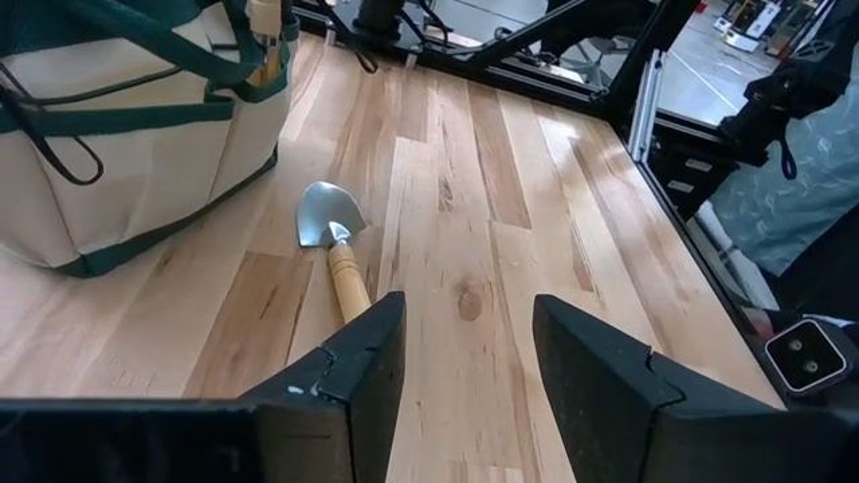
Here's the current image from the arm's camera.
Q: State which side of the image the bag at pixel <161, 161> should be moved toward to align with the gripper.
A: Right
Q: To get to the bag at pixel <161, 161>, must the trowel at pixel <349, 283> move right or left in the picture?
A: Left
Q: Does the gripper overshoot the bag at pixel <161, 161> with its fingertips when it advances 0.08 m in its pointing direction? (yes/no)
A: No
